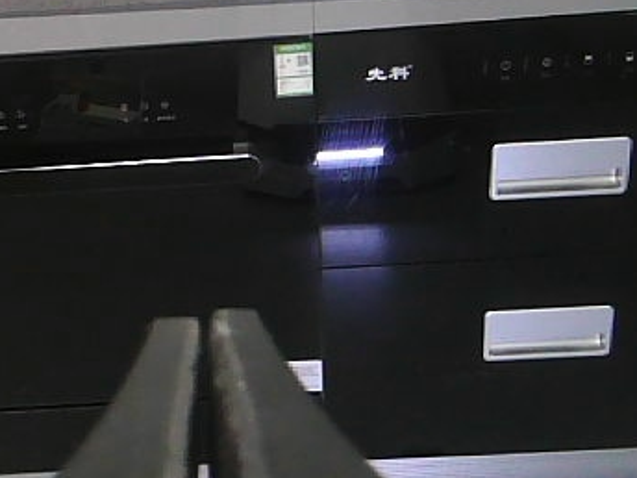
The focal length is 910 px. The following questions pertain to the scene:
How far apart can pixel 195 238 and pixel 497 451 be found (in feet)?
1.748

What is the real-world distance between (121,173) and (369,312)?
14.83 inches

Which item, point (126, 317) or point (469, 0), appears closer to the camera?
point (469, 0)

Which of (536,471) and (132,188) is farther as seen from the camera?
(536,471)

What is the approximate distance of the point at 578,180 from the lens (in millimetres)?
1170

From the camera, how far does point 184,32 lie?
1026 mm

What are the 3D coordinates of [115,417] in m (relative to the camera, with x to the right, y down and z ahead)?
(-0.020, 0.018, 0.092)

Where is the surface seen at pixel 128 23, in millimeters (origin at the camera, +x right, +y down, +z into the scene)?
(-214, -244, 1013)

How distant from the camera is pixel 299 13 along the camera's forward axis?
103.2 cm

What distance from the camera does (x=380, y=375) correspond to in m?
1.282

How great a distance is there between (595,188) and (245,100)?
0.440 meters

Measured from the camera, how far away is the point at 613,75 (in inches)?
43.68

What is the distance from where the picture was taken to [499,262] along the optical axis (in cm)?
121.4

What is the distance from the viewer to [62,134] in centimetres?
106.7

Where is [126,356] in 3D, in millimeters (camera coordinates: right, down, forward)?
(-253, 157, 1220)

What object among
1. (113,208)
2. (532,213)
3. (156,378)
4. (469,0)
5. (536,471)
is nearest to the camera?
(156,378)

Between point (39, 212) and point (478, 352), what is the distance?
1.976 feet

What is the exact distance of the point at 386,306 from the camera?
1.230 m

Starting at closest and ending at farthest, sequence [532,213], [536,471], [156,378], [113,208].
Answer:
[156,378] → [113,208] → [532,213] → [536,471]

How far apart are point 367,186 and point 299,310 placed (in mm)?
194

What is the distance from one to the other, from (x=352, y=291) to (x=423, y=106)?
26.2 cm

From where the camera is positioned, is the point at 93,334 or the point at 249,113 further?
the point at 93,334

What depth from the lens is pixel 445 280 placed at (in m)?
1.220
